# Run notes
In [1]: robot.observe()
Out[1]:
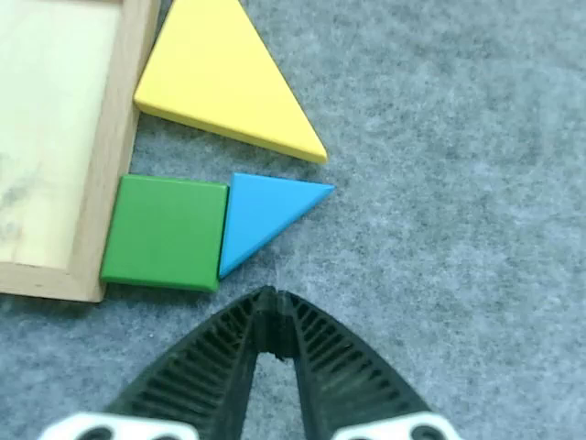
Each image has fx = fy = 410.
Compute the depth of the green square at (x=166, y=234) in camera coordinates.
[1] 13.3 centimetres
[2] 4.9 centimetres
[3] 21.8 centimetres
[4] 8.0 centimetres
1

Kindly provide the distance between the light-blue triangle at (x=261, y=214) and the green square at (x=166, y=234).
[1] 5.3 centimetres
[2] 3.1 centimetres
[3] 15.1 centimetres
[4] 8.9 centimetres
2

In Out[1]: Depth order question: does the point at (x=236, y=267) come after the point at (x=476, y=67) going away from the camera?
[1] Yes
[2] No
2

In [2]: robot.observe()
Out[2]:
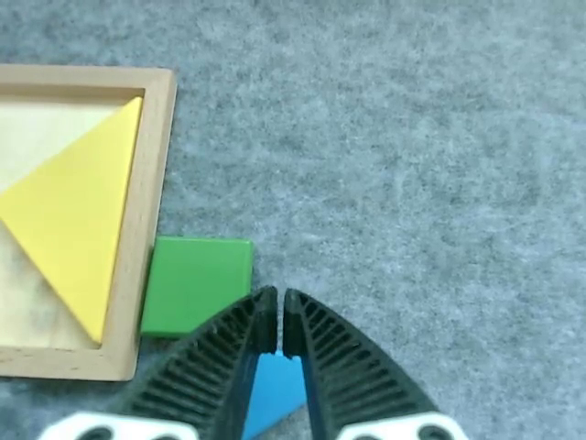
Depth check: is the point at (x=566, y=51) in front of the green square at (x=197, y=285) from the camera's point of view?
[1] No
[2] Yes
1

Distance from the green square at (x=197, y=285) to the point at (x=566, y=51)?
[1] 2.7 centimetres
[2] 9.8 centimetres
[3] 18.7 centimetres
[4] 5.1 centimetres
3

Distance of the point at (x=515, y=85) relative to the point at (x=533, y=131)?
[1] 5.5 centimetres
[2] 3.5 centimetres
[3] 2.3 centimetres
3

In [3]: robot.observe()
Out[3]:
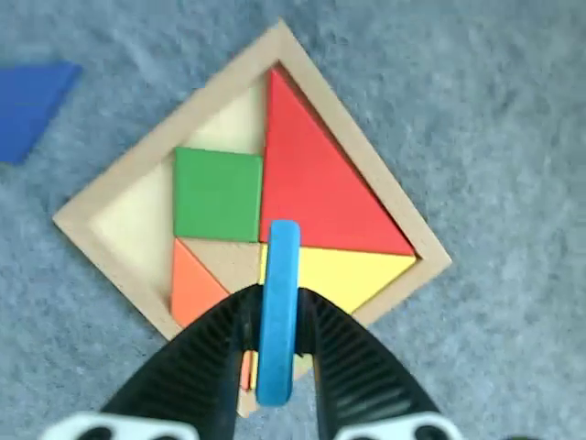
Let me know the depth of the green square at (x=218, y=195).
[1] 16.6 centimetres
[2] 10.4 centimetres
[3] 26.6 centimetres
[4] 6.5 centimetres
1

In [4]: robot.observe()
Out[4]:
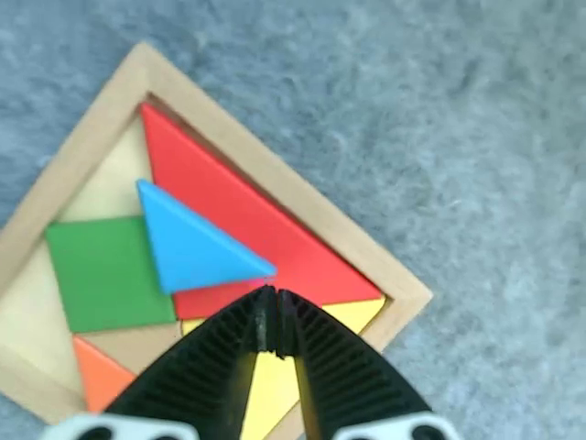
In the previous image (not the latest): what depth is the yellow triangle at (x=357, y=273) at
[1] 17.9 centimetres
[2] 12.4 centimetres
1

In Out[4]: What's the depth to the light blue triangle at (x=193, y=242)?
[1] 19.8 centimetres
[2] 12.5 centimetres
2

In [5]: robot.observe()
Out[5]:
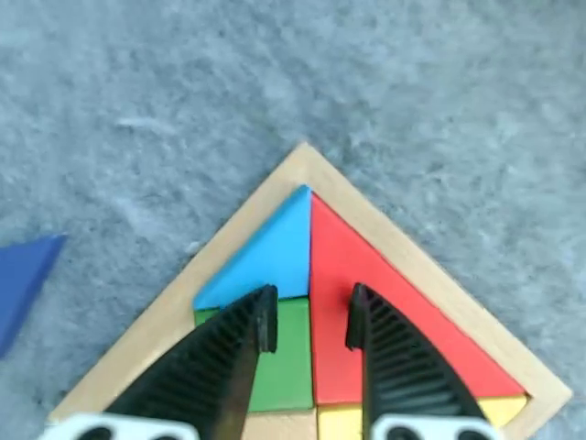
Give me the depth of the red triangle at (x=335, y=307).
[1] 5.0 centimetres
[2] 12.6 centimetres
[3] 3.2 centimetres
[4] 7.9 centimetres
2

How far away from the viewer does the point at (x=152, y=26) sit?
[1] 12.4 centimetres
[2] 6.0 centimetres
1

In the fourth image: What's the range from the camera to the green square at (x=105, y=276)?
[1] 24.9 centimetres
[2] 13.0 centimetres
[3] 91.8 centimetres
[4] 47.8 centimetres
2

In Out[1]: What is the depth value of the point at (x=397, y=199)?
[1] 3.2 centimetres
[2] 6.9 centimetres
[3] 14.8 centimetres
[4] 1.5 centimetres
3

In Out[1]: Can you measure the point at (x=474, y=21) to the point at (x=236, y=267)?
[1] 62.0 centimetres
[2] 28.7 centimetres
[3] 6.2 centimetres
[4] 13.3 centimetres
4

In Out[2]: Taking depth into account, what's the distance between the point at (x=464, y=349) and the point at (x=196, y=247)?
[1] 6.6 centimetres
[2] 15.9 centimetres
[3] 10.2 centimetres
3

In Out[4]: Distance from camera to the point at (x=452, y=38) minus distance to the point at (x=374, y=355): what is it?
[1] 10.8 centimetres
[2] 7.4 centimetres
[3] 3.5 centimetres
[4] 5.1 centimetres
3

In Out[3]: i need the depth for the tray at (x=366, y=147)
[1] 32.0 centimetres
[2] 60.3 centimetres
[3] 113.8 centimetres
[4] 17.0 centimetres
4

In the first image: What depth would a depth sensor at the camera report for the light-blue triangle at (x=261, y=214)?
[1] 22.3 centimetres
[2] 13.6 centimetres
2

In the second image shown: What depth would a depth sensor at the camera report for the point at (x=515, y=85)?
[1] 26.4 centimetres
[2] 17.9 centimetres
2

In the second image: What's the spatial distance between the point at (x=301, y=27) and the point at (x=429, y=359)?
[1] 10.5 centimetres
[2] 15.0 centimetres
2

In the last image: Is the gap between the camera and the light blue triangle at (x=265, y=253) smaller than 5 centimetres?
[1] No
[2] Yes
1

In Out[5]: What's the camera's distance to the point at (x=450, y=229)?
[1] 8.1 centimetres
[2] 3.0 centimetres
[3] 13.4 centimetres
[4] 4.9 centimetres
3

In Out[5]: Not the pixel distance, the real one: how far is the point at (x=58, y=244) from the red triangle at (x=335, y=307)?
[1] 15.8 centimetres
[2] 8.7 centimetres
2

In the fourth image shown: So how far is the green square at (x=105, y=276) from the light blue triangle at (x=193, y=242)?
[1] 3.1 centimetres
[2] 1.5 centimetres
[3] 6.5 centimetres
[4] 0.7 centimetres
1

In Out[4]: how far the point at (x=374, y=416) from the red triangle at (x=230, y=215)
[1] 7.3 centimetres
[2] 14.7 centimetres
1

